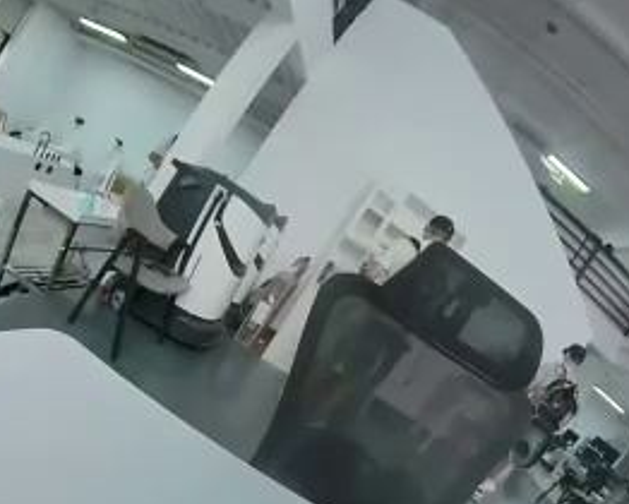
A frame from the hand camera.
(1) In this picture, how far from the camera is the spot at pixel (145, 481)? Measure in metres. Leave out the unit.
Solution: 0.28
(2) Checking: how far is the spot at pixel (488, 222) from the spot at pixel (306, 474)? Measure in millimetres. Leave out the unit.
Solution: 3406
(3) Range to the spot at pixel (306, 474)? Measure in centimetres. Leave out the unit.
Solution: 58
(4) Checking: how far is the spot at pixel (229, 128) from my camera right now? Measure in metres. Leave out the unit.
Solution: 2.88
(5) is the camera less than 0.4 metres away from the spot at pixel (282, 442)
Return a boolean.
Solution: False
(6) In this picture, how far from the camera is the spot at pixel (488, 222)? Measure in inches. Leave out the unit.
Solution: 135
